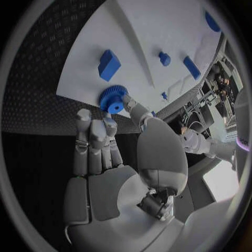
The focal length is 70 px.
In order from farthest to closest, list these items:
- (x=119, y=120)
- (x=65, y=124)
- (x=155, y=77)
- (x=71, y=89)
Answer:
1. (x=119, y=120)
2. (x=65, y=124)
3. (x=155, y=77)
4. (x=71, y=89)

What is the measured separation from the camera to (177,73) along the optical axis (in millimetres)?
125

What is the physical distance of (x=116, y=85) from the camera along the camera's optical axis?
11.4cm

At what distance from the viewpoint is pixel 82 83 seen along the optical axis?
3.35 inches

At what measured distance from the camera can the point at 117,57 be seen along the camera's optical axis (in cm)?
7.5

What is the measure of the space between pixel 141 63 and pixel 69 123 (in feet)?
0.613

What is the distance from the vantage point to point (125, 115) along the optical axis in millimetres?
229

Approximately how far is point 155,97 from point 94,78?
18.4 centimetres

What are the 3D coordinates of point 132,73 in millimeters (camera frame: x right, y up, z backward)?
(13, 68, -103)

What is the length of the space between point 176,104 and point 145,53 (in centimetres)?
46.3

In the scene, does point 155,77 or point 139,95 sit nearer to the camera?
point 155,77

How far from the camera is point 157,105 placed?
0.886 feet

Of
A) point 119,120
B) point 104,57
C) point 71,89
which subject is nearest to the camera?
point 104,57

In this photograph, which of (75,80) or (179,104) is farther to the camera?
(179,104)

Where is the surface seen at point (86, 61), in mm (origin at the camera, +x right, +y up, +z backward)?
(-43, 60, -63)

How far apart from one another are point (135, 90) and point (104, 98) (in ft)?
0.226

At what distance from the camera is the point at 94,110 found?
15.5 centimetres

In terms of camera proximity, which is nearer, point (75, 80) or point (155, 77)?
point (75, 80)

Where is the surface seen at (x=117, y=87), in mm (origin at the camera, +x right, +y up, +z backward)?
(-11, 51, -113)

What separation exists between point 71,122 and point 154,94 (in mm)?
231

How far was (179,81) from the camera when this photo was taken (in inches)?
6.31

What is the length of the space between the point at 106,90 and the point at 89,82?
3.2cm

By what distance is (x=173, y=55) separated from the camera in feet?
0.250
